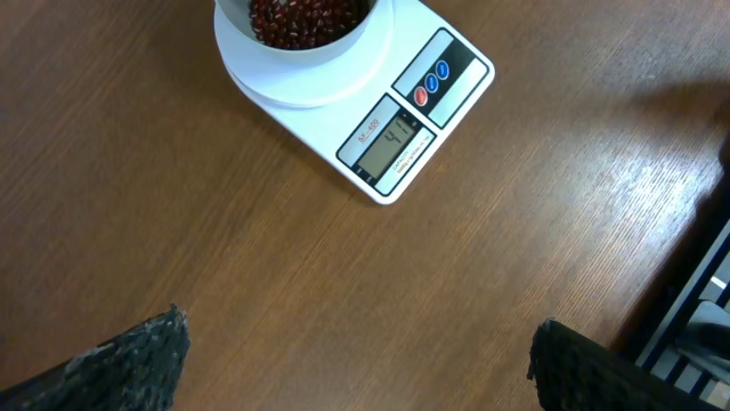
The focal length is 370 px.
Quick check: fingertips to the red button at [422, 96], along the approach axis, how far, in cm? About 24.5 cm, forward only.
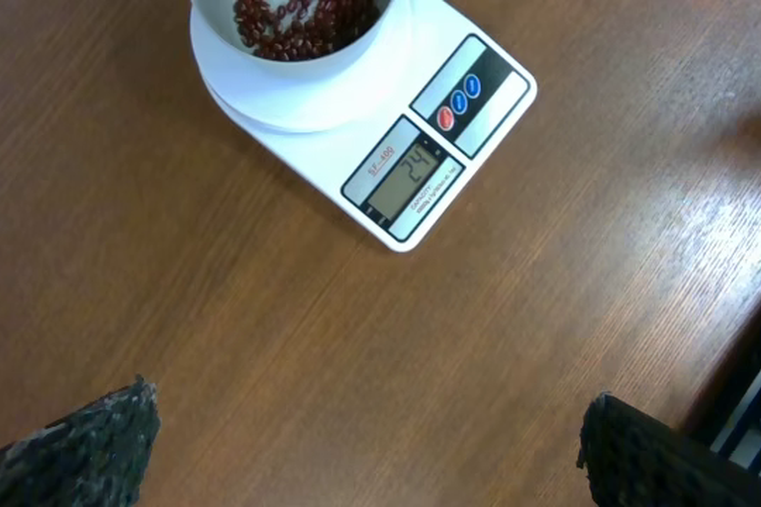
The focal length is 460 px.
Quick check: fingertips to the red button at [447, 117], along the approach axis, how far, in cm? About 24.6 cm, forward only.
